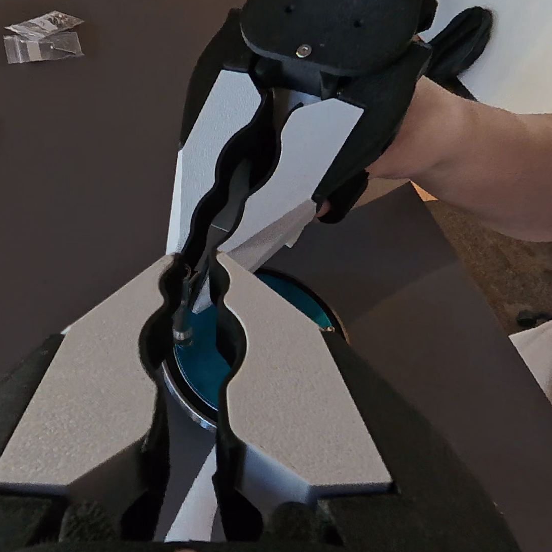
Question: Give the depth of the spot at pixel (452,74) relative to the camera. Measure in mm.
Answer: 2834 mm

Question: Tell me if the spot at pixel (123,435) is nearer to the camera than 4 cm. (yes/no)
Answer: no

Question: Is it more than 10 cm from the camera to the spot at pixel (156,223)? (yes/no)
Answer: yes

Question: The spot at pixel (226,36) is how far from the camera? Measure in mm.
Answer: 186 mm

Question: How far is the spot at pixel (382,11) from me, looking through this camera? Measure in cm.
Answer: 17.5 cm

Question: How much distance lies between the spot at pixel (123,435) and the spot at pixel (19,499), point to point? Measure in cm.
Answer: 1.8 cm

